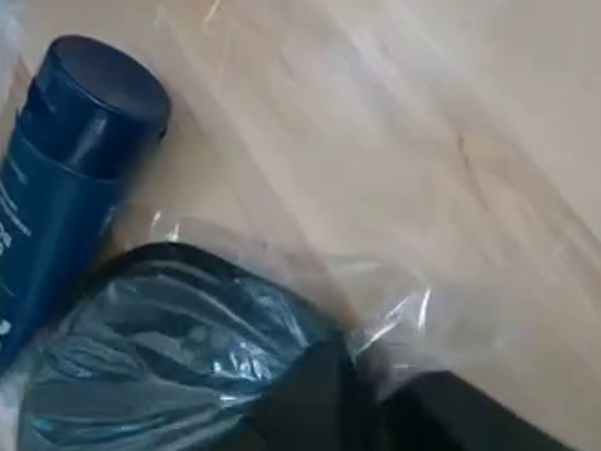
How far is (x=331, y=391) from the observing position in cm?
8.3

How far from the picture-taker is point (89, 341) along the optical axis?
0.13 meters

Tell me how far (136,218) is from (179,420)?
53 millimetres

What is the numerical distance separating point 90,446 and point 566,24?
0.410 feet

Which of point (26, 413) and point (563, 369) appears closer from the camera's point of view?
point (563, 369)

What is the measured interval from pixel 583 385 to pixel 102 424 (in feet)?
0.32

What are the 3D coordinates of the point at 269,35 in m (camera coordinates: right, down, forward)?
(-0.007, -0.041, 0.134)

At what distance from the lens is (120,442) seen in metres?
0.12

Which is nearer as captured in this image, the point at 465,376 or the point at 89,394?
the point at 465,376

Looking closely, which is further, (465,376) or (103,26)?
(103,26)

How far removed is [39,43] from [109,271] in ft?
0.25

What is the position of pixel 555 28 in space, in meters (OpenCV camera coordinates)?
(0.044, -0.034, 0.104)

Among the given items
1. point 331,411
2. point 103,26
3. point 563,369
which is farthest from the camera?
point 103,26

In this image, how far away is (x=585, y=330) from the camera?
0.321 feet

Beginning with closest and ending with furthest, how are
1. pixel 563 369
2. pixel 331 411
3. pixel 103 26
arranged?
1. pixel 331 411
2. pixel 563 369
3. pixel 103 26

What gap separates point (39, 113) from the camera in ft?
0.43

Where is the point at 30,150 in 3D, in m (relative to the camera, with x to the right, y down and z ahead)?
(-0.059, -0.016, 0.133)

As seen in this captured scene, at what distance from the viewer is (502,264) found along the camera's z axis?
0.10 metres

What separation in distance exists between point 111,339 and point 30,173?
4.1 centimetres

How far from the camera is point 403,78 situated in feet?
0.39

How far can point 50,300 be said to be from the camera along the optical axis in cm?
14.0

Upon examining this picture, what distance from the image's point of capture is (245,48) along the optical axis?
137 millimetres

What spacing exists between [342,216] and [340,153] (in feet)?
0.04
